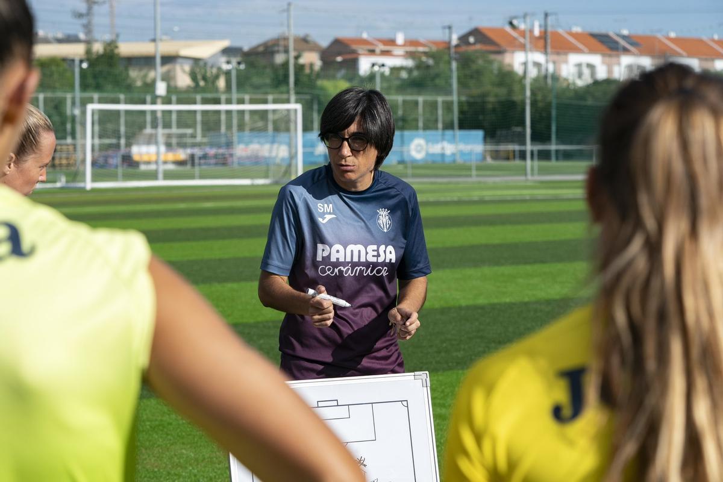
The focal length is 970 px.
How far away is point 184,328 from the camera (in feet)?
3.67

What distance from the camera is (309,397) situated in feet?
11.9

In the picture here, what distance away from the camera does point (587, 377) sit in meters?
1.39

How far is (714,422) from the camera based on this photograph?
1.30m

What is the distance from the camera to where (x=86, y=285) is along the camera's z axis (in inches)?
44.8

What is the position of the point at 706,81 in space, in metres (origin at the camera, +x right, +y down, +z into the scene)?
(0.51, -0.23, 1.42)

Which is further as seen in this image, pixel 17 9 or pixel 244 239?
pixel 244 239

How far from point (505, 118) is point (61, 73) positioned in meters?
25.2

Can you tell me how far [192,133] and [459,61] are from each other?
873 inches

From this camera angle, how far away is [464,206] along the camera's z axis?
82.7 feet

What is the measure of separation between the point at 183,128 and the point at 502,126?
17.6 meters

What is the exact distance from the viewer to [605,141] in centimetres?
143

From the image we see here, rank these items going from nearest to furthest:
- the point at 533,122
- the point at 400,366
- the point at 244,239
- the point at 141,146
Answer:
1. the point at 400,366
2. the point at 244,239
3. the point at 141,146
4. the point at 533,122

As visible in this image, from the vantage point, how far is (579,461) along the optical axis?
4.51ft

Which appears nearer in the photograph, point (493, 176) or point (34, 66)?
point (34, 66)

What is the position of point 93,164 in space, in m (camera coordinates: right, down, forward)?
(-10.65, -3.03, 38.62)

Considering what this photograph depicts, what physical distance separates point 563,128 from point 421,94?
25.0ft

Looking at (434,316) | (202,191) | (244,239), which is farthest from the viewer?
(202,191)

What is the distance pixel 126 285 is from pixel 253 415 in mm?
214

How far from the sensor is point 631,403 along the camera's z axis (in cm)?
134

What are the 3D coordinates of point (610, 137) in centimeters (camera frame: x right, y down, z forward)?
(36, -15, 141)

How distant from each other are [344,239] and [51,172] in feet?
133

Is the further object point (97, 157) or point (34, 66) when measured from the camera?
point (97, 157)
